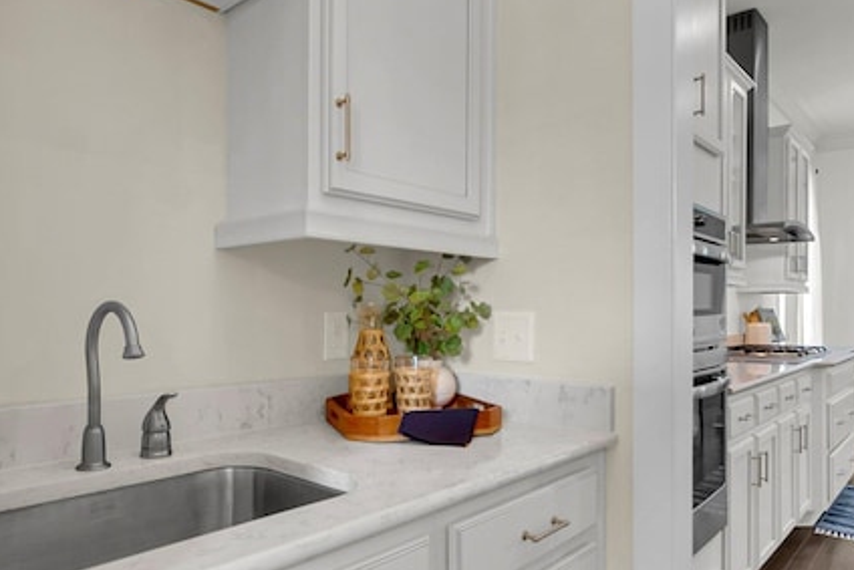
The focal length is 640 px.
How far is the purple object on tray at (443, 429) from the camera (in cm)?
136.8
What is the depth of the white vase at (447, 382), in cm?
156.5
